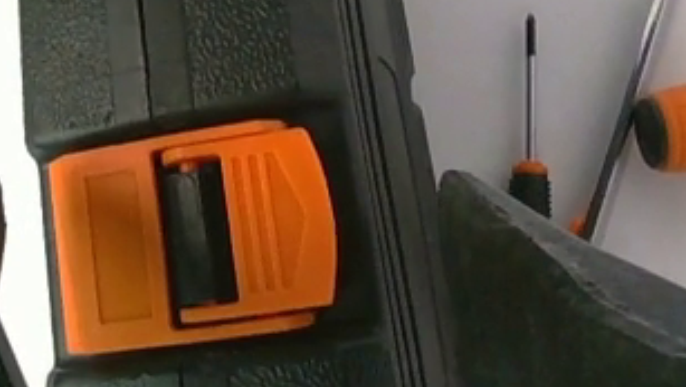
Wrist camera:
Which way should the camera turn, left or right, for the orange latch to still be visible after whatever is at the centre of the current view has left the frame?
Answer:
Left
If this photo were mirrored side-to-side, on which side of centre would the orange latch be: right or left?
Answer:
Right
